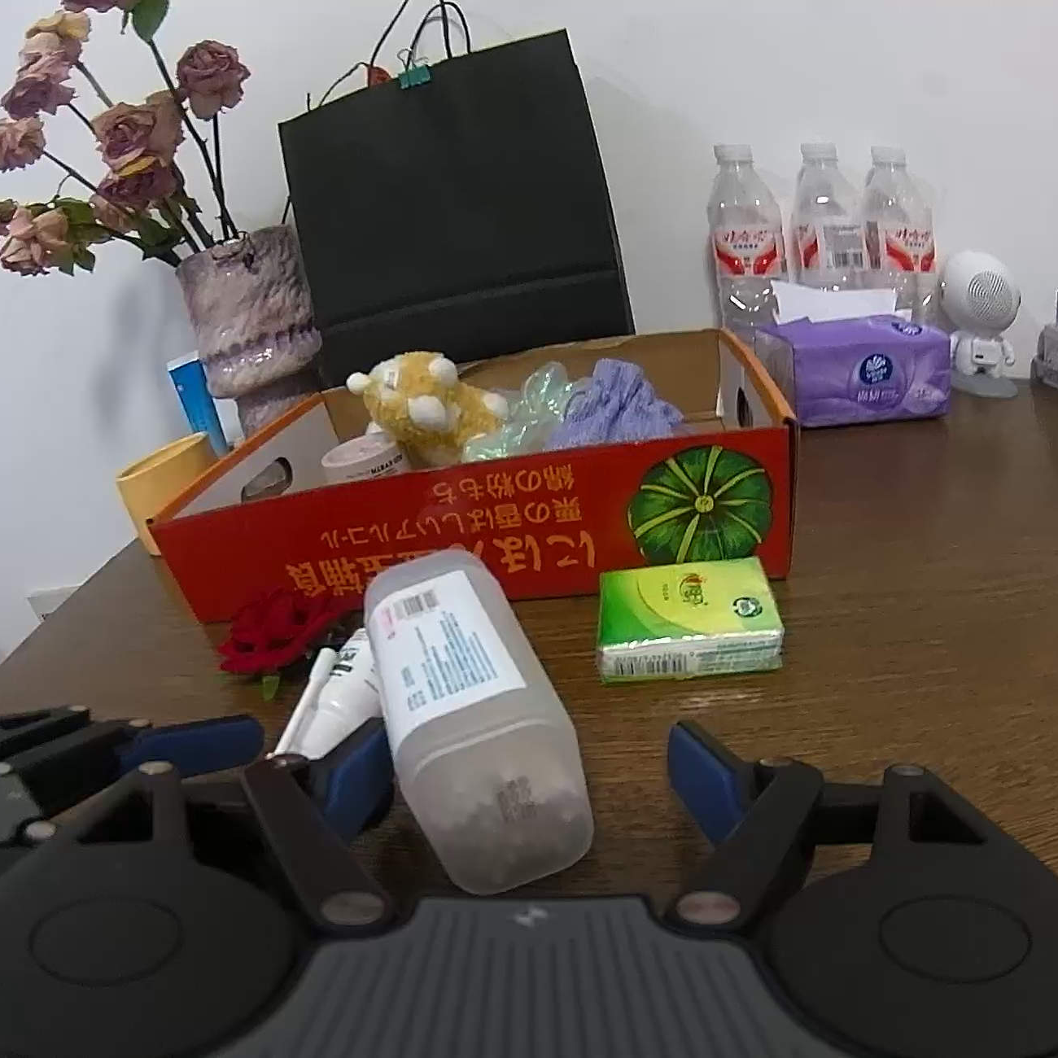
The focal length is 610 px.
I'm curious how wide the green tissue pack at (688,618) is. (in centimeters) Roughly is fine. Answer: 7 centimeters
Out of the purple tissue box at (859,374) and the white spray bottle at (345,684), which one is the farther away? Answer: the purple tissue box
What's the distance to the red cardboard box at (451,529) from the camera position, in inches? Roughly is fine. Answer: 10 inches
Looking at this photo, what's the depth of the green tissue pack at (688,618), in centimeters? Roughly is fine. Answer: 21 centimeters
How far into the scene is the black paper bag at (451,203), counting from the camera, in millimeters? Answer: 387 millimeters
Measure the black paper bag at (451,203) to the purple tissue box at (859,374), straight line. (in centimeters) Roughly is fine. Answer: 32 centimeters
